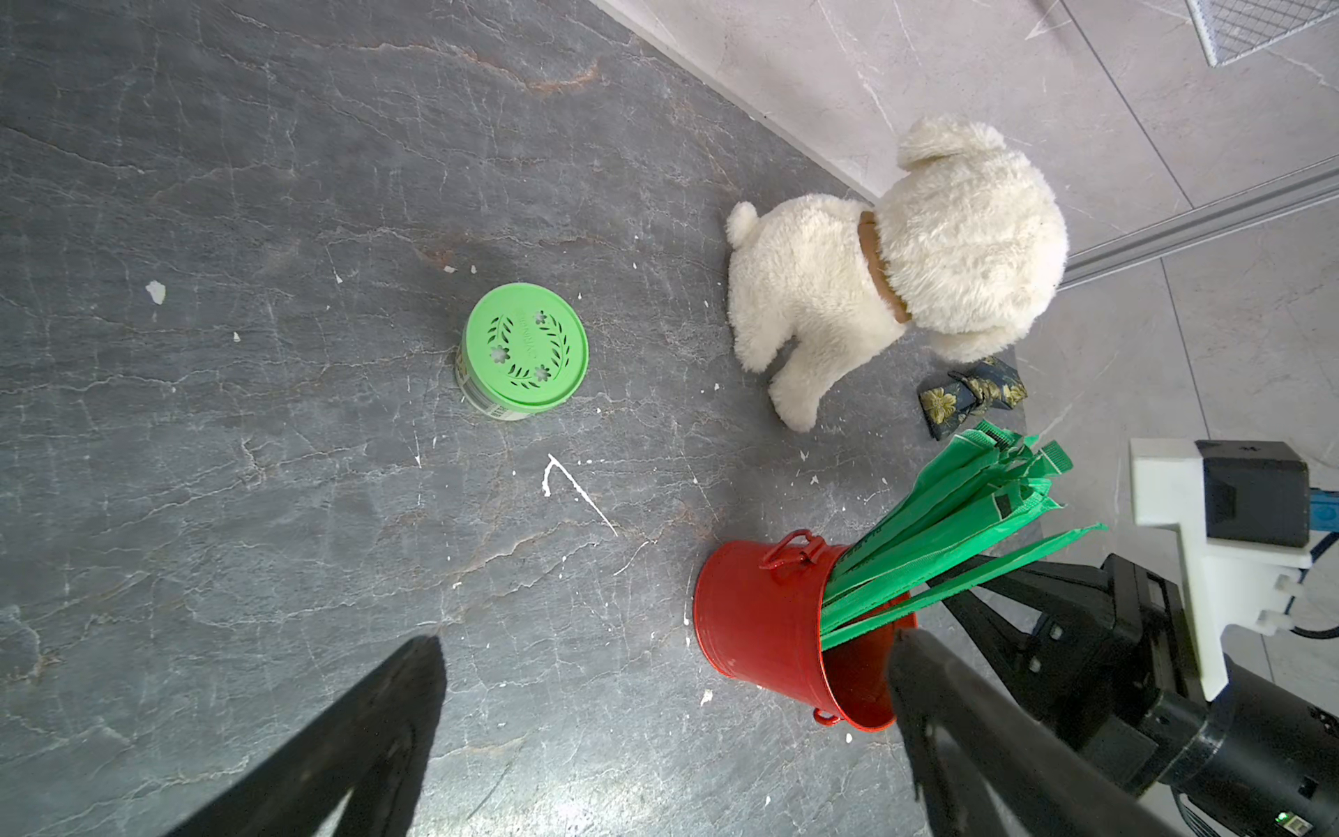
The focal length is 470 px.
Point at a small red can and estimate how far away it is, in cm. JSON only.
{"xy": [754, 615], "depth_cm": 28.6}
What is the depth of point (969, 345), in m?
0.34
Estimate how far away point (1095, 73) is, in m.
0.48
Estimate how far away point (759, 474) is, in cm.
39.7
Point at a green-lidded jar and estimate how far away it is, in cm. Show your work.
Pixel: (526, 347)
Edges: (499, 287), (539, 413)
Size in pixels = √((539 − 499)² + (413 − 287)²) = 132 px
Real size ≈ 6.7 cm
Distance = focal length × real size ÷ size in pixels = 470 × 6.7 ÷ 132 = 23.9 cm
